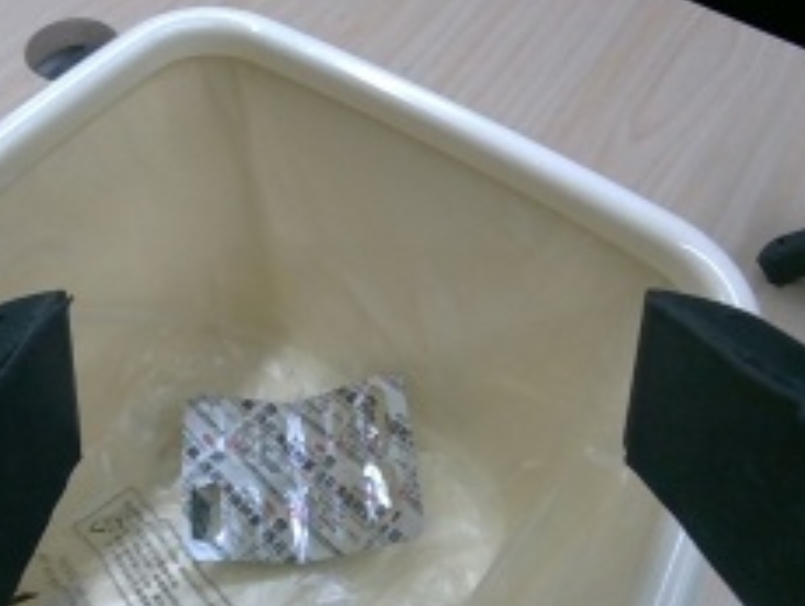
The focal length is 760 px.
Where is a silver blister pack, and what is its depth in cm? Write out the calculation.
Location: (302, 471)
Endpoints: (182, 488), (415, 463)
Size in the image = sqrt((415 - 182)^2 + (488 - 463)^2) = 234 px
True size ≈ 7.8 cm
Depth = focal length * true size / size in the image = 760 * 7.8 / 234 = 25.3 cm
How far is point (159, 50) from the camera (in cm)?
18.5
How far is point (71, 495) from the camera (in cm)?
25.6
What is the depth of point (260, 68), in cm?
19.3
